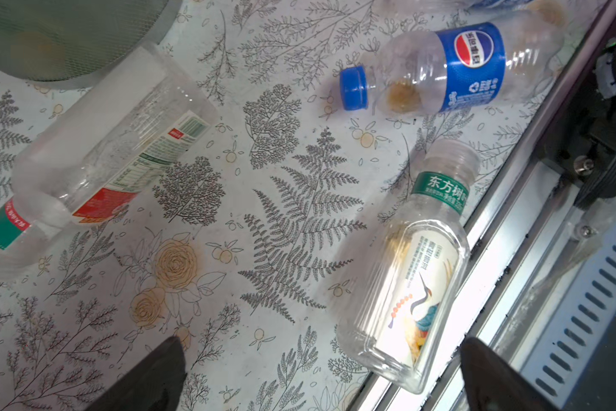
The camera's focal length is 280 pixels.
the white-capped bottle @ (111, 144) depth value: 201 mm
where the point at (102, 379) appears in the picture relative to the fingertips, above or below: Below
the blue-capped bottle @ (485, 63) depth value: 203 mm
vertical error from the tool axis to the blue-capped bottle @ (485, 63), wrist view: Up: 70 mm
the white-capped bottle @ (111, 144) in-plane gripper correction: Left: 152 mm / up: 23 mm
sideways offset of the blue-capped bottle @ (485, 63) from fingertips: Right: 113 mm
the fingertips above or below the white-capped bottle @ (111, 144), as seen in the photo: Below
